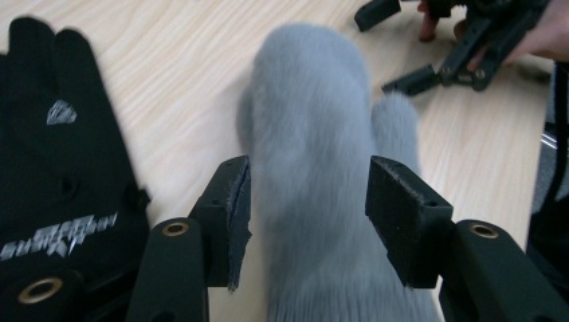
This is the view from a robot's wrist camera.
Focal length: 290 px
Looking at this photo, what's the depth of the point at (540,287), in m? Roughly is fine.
0.05

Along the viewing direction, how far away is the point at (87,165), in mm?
176

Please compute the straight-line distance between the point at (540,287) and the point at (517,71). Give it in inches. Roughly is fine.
13

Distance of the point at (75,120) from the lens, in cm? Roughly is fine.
18

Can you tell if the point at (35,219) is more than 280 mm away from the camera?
No.

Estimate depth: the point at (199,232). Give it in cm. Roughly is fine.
7

